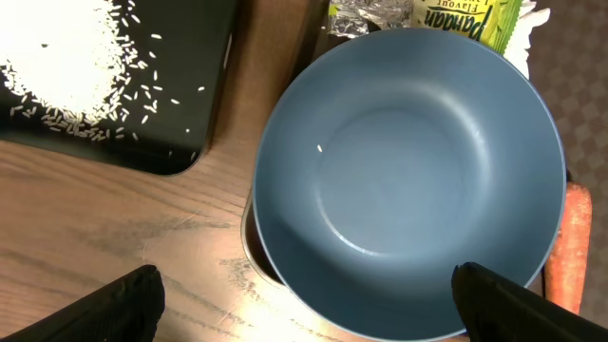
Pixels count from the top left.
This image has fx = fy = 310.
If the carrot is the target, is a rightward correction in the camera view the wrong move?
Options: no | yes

no

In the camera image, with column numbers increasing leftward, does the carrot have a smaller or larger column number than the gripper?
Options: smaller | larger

smaller

